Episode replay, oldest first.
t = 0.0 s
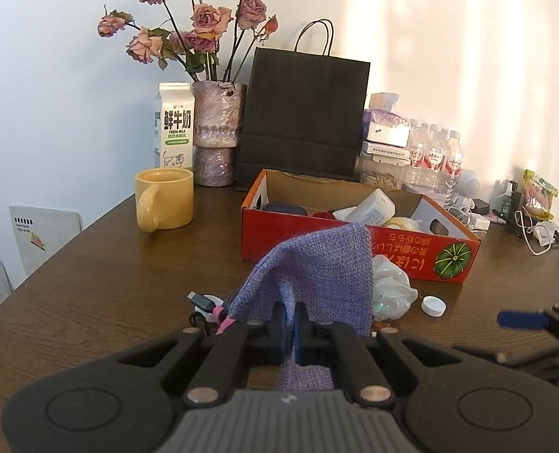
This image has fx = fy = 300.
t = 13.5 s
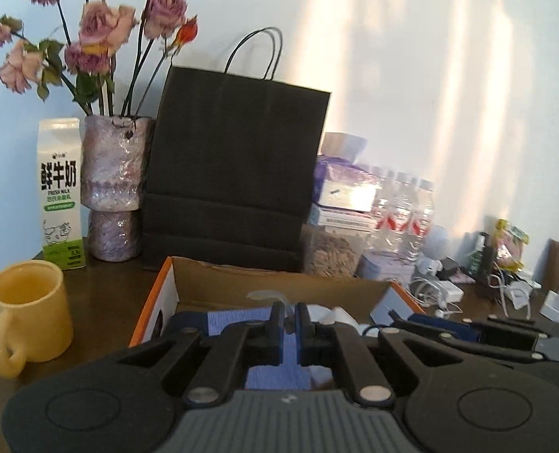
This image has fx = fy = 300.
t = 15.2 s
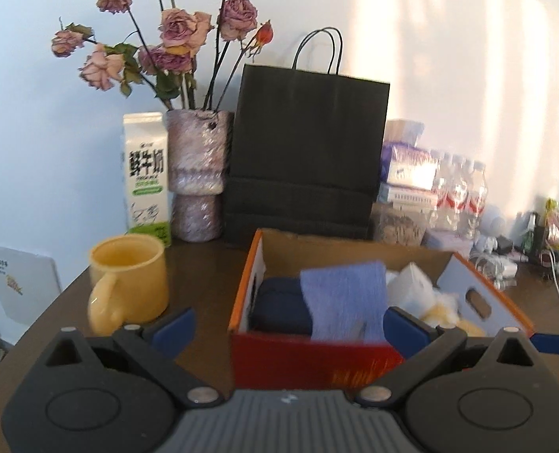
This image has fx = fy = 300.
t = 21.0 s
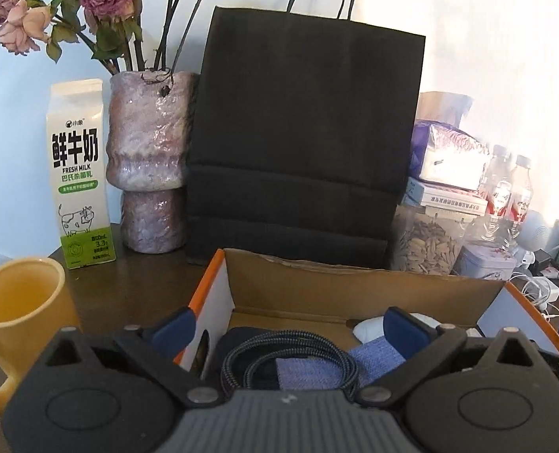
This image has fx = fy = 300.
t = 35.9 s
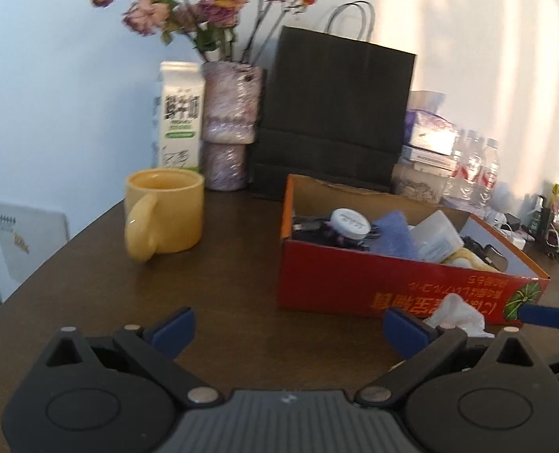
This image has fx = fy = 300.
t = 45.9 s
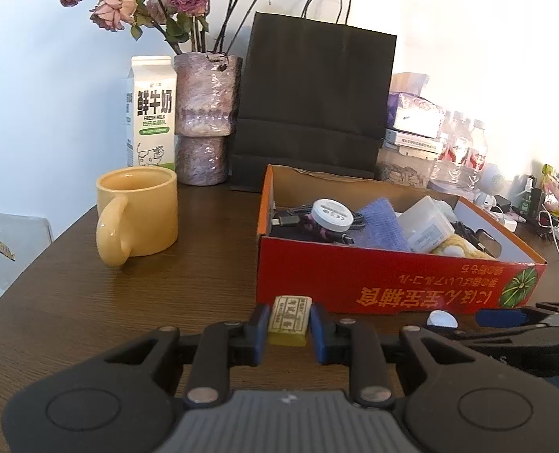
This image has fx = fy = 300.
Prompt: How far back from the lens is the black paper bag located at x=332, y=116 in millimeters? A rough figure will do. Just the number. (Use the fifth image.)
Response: 494

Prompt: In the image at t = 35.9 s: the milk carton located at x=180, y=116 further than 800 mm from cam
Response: Nope

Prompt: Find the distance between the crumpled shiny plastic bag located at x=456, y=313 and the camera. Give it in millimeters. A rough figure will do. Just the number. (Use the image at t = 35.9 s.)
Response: 190

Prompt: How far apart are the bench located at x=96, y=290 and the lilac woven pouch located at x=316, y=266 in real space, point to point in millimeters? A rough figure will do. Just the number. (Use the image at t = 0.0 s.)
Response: 265

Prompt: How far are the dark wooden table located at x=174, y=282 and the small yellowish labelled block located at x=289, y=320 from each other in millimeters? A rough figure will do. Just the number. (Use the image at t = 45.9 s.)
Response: 172

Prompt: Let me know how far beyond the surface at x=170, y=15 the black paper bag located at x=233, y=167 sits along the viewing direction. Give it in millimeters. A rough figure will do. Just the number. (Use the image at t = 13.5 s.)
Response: 157

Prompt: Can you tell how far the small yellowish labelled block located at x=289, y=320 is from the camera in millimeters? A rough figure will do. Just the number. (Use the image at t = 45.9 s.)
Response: 133

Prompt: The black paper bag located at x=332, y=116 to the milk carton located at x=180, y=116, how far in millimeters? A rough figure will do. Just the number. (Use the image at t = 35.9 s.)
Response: 262

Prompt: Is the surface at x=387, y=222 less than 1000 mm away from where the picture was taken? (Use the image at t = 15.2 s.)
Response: Yep

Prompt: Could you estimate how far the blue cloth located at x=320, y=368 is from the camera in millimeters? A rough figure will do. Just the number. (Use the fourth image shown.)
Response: 181

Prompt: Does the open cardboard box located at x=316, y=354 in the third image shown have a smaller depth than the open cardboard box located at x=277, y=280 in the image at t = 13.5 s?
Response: Yep

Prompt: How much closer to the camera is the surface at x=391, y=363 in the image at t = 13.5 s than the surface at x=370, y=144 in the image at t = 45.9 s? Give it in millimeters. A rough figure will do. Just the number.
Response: 419

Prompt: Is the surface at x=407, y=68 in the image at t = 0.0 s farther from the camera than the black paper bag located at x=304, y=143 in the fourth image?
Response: Yep

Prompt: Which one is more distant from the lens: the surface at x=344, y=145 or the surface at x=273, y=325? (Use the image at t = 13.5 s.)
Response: surface at x=344, y=145

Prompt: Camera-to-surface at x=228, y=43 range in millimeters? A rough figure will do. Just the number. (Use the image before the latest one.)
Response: 431

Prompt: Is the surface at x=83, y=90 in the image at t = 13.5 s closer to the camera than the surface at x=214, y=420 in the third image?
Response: Nope

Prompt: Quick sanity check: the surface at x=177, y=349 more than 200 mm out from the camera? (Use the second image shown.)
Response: Nope

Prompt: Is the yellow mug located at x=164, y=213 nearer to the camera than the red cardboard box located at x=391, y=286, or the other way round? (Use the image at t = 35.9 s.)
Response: red cardboard box

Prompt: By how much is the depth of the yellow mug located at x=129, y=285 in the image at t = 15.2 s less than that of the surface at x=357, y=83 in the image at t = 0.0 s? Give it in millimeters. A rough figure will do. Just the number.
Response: 276

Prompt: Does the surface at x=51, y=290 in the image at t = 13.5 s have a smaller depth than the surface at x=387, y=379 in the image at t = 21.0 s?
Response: Nope

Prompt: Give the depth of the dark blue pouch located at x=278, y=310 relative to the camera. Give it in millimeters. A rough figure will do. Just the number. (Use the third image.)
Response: 294

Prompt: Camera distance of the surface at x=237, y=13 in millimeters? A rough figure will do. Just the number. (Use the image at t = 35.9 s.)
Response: 372

